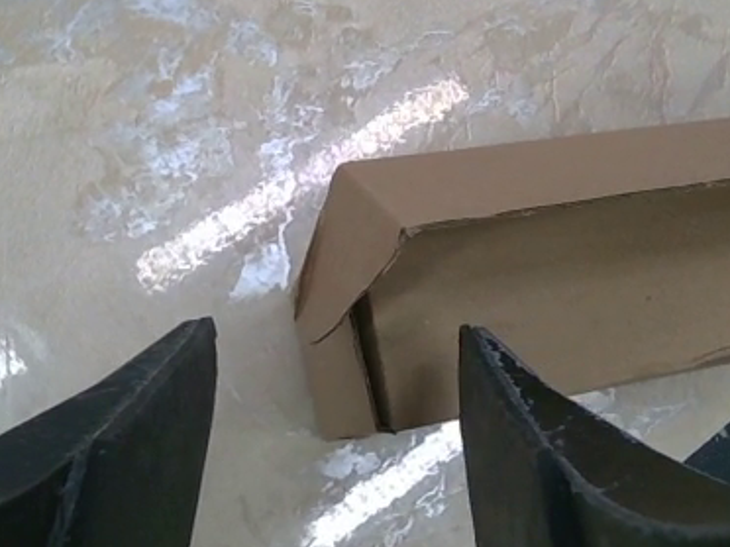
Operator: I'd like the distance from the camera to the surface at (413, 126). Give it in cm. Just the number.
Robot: 28
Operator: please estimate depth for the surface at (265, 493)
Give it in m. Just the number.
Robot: 0.25
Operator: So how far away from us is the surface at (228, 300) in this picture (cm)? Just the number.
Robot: 26
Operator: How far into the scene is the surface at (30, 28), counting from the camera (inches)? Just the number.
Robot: 10
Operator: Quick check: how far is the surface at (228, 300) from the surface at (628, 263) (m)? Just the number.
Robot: 0.13
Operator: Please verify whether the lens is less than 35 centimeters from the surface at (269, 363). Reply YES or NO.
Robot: YES.
